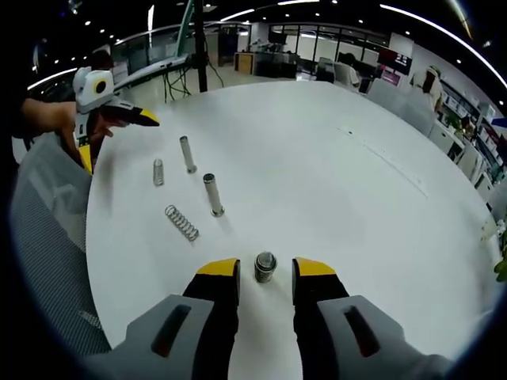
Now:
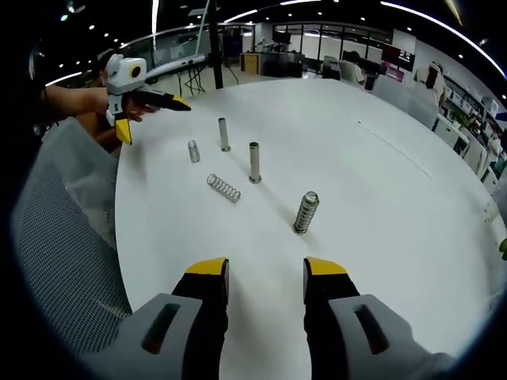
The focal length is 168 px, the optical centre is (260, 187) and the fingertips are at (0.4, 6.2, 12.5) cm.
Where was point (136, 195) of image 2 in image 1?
[103, 219]
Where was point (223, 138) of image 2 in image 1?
[186, 159]
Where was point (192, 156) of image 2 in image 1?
[155, 178]
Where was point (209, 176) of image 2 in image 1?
[168, 207]
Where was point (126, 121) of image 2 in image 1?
[88, 147]
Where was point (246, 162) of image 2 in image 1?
[205, 195]
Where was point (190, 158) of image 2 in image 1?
[153, 181]
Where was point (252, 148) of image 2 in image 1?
[207, 182]
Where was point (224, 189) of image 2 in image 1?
[182, 224]
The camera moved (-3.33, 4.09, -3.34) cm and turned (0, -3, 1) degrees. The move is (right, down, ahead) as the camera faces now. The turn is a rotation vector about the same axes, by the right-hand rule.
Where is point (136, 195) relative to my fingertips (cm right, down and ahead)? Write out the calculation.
Same point in image 1: (103, 219)
Lens distortion: too large to triangulate
Estimated depth ~ 21.0 cm
Right of the camera ~ -19.3 cm
Down from the camera ~ 1.2 cm
Offset = (right, down, depth) - fingertips = (-19.3, 1.2, 21.0) - (0.4, 6.2, 12.5) = (-19.7, -5.0, 8.5) cm
Between the fingers? no
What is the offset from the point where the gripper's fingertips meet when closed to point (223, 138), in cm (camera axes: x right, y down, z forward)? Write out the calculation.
Same point in image 1: (186, 159)
Lens distortion: too large to triangulate
Estimated depth ~ 26.4 cm
Right of the camera ~ -6.2 cm
Down from the camera ~ -8.0 cm
Offset = (right, down, depth) - fingertips = (-6.2, -8.0, 26.4) - (0.4, 6.2, 12.5) = (-6.6, -14.2, 13.9) cm
Between the fingers? no
